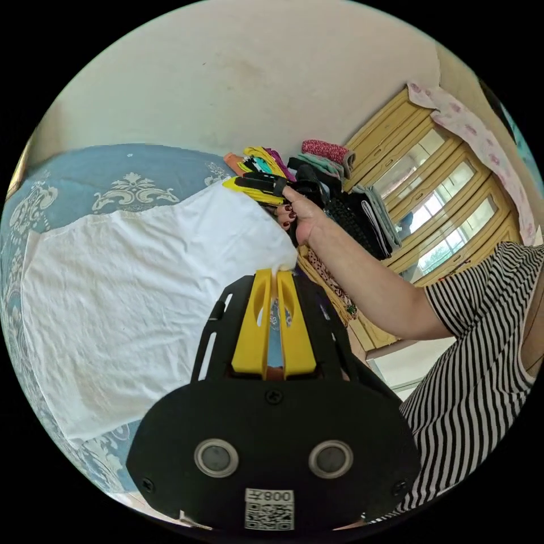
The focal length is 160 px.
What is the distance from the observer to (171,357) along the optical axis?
0.26 meters

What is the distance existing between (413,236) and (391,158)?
91.5cm

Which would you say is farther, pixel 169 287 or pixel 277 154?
pixel 277 154

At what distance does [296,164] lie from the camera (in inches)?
47.06

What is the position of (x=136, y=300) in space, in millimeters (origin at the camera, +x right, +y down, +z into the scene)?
(-297, 49, 267)

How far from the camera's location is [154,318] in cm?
27.7

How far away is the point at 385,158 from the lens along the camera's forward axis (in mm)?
1204

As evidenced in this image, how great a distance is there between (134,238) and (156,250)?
0.257 ft

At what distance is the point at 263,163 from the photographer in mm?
770

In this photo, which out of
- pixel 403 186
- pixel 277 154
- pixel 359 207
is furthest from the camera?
pixel 403 186

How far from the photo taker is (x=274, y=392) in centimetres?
4.9

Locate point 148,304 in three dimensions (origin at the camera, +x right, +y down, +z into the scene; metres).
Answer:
(-0.273, 0.058, 0.282)

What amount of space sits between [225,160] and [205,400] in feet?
3.97

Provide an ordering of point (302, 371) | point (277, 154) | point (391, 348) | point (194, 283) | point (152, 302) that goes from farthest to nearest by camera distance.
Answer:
1. point (391, 348)
2. point (277, 154)
3. point (194, 283)
4. point (152, 302)
5. point (302, 371)

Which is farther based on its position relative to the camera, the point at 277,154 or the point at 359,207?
the point at 359,207

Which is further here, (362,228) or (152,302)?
(362,228)

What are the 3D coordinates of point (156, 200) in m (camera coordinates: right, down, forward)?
(-0.420, -0.272, 0.438)

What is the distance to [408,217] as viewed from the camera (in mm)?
1324

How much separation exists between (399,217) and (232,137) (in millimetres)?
1797

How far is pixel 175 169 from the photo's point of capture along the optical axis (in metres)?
0.58

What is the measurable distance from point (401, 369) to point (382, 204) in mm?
2120

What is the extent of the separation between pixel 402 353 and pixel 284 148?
8.703 feet

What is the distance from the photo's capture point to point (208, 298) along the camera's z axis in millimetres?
378
